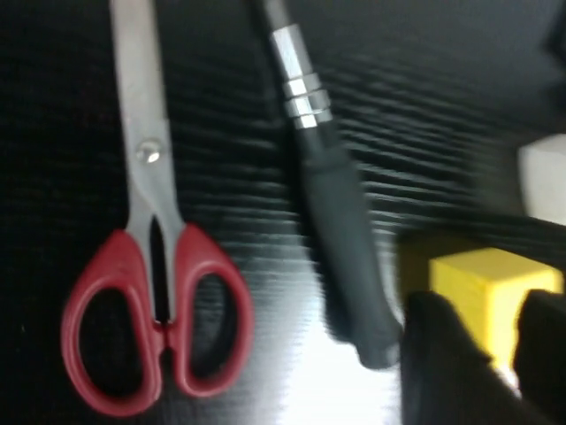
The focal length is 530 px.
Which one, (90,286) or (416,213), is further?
(416,213)

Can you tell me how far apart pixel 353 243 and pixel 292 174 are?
0.035 meters

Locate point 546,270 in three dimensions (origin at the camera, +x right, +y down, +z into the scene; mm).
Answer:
(104, 18, 211)

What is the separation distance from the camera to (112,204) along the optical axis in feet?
0.597

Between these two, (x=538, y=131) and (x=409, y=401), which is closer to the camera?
(x=409, y=401)

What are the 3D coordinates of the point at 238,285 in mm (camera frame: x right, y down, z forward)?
(-15, 22, 192)

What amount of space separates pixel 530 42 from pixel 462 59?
1.52 inches

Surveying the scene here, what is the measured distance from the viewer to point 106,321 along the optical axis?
187mm

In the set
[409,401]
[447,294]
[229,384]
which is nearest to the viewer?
[409,401]

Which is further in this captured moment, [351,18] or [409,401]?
[351,18]

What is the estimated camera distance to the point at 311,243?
0.697ft

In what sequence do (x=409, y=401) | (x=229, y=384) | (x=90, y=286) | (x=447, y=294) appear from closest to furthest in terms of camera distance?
(x=409, y=401)
(x=90, y=286)
(x=229, y=384)
(x=447, y=294)

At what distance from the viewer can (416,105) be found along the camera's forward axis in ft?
0.737

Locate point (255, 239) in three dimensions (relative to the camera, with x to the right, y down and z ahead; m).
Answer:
(-0.009, 0.006, 0.204)

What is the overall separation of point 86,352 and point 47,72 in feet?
0.306

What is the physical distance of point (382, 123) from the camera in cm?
21.9

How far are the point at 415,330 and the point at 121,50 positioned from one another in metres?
0.129

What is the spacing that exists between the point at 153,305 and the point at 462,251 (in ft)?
0.455

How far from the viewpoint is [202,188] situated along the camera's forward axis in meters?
0.193

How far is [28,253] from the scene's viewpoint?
0.174 m

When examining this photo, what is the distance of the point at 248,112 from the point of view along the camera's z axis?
0.196m

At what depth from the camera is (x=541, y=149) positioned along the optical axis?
240 millimetres

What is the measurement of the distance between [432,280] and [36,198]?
158 millimetres
